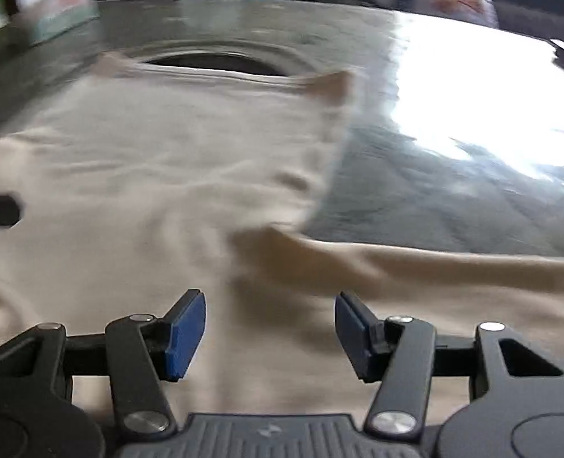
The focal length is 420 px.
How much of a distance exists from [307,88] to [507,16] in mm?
1587

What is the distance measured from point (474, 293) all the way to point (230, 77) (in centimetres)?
28.9

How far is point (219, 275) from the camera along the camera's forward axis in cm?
20.6

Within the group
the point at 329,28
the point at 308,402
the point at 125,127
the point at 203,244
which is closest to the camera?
the point at 308,402

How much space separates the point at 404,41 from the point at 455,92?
0.133m

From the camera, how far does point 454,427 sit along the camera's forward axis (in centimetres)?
5.5

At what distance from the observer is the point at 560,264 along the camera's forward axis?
0.203m

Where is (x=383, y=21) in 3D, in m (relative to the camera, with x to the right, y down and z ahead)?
(0.136, -0.270, 0.495)

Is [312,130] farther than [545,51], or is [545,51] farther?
[545,51]

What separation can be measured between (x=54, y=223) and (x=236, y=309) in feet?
0.436

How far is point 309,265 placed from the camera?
0.201 metres

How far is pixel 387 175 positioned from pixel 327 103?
98 millimetres

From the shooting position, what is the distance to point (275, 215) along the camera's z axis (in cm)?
23.5

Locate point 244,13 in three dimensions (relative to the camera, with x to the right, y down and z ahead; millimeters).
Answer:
(-50, -298, 529)

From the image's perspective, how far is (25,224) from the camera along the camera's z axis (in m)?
0.236

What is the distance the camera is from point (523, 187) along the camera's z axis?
25.7 centimetres

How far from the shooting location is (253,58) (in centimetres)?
41.5

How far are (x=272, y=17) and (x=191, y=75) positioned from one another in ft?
0.644

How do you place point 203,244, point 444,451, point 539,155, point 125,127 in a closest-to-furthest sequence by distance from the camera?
point 444,451 → point 203,244 → point 539,155 → point 125,127

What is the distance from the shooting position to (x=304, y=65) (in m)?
0.394

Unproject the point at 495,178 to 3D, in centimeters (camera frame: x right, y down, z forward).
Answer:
(14.7, -3.3, 26.4)

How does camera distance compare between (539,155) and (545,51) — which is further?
(545,51)

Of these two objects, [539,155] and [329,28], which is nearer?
[539,155]
